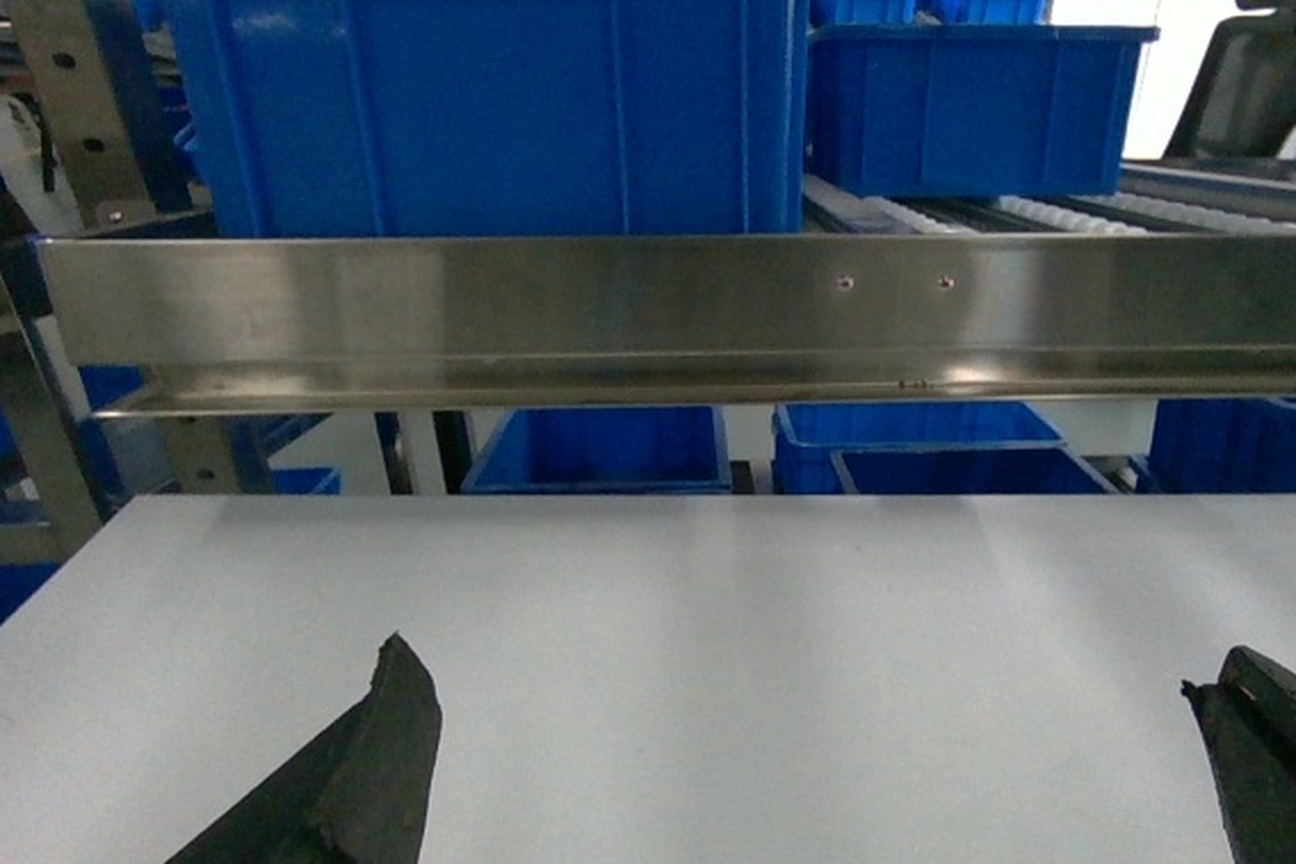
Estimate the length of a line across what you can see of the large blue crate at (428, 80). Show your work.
Physical size ≈ 32.4 cm
Opposite edges: (186, 82), (805, 77)
Size in pixels = √((805 - 186)² + (82 - 77)²) = 619 px
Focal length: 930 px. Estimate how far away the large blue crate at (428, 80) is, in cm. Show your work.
Depth = focal length · physical size / size in pixels = 930 · 32.4 / 619 = 48.7 cm
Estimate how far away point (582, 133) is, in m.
0.490
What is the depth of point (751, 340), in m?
0.533
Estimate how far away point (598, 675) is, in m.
0.471
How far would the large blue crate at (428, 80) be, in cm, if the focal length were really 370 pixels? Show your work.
Depth = focal length · physical size / size in pixels = 370 · 32.4 / 619 = 19.4 cm
